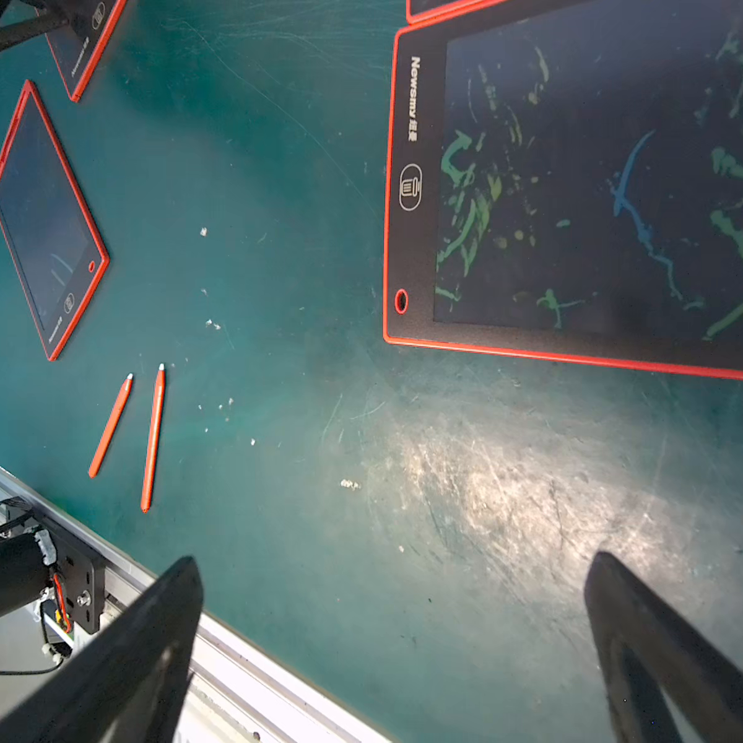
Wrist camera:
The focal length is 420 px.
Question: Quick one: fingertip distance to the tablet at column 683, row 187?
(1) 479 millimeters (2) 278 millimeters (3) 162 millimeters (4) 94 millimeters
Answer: (3) 162 millimeters

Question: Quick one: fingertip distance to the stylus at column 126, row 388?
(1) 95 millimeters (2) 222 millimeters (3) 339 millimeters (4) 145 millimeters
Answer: (3) 339 millimeters

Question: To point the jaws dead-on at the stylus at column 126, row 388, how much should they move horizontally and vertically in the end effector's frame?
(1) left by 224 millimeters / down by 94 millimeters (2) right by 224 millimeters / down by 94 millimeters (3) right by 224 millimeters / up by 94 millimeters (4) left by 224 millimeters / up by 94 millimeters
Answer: (1) left by 224 millimeters / down by 94 millimeters

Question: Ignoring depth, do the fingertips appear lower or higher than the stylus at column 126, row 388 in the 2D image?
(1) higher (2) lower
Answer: (2) lower

